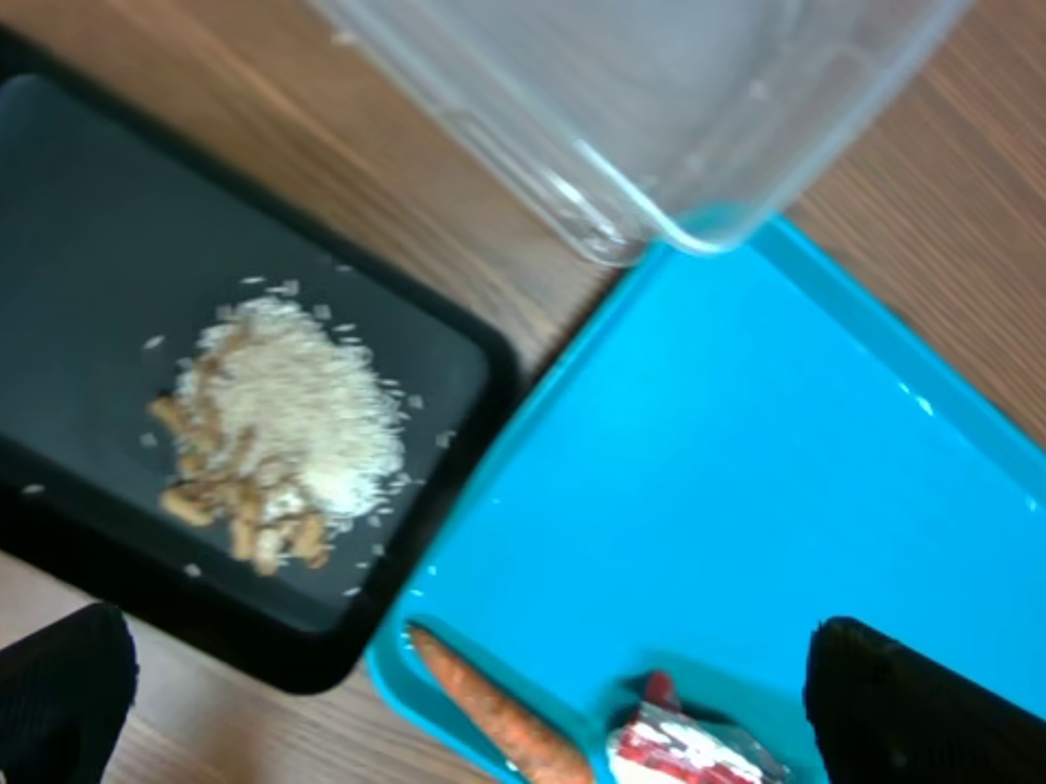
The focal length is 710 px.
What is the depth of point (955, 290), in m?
0.368
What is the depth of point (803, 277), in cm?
35.0
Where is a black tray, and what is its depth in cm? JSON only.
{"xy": [38, 238], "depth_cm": 31.0}
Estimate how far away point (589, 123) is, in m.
0.332
